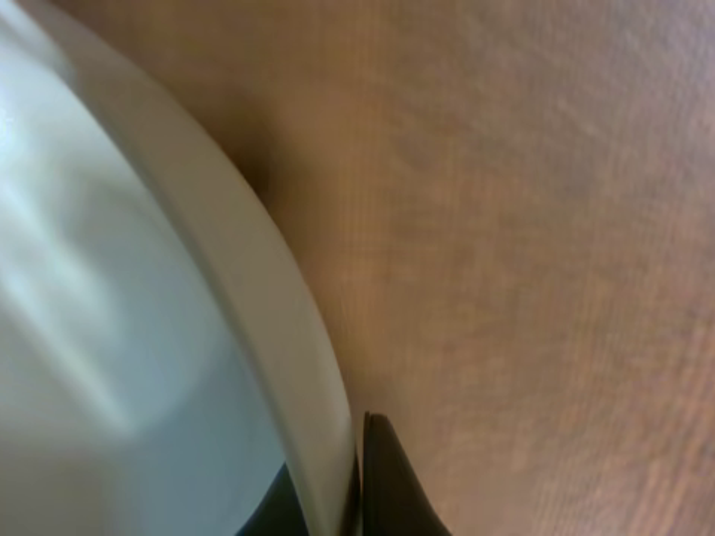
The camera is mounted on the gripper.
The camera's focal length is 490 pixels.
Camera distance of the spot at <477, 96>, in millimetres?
Approximately 124 millimetres.
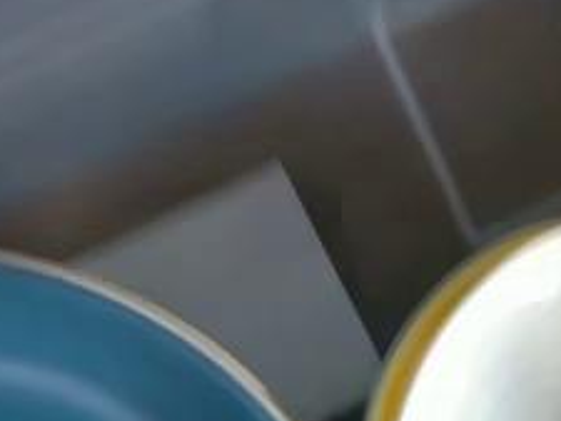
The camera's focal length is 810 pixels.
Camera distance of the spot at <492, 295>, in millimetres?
Approximately 171 millimetres.
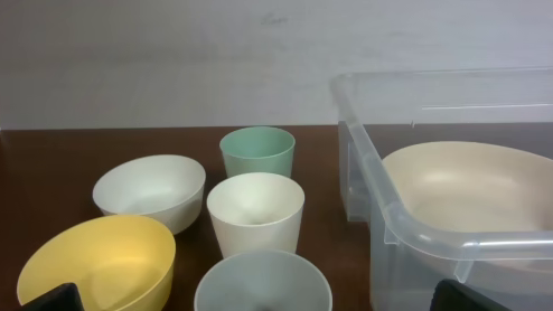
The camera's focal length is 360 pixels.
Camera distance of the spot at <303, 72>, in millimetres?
Approximately 597 millimetres.
